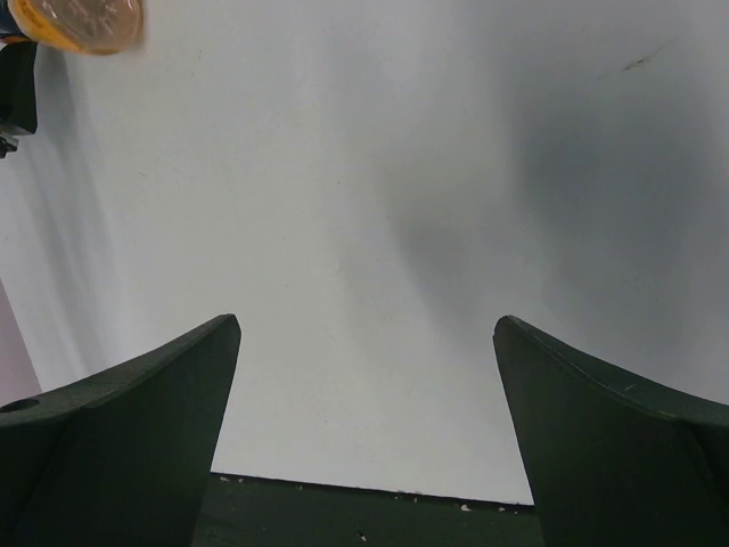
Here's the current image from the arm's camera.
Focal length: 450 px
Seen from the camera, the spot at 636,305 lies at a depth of 155 millimetres.
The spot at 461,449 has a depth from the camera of 215 millimetres.
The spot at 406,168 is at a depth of 199 millimetres.
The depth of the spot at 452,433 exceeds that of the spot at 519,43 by 58 millimetres.
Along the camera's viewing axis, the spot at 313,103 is 222 millimetres out.
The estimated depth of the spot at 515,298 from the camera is 182 millimetres.
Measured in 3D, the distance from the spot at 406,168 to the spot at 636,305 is 106 millimetres.
